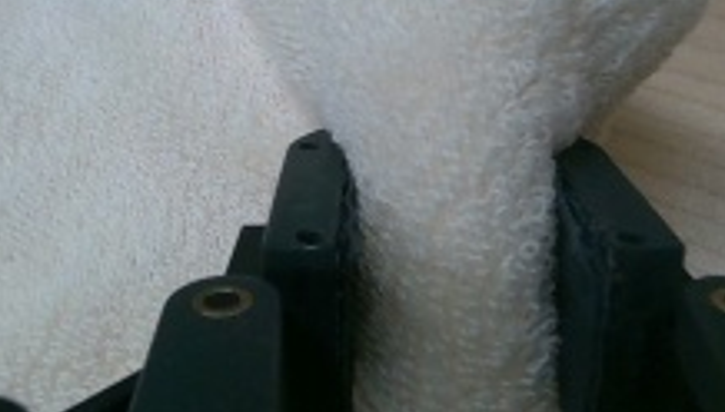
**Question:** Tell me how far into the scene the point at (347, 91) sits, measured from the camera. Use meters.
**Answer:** 0.093 meters

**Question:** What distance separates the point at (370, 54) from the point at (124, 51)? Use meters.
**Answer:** 0.070 meters

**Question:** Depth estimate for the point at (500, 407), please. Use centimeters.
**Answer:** 8.5 centimeters

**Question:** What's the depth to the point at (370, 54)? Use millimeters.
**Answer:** 90 millimeters

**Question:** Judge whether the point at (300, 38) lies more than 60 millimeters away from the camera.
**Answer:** yes

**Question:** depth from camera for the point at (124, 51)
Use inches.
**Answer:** 5.5 inches

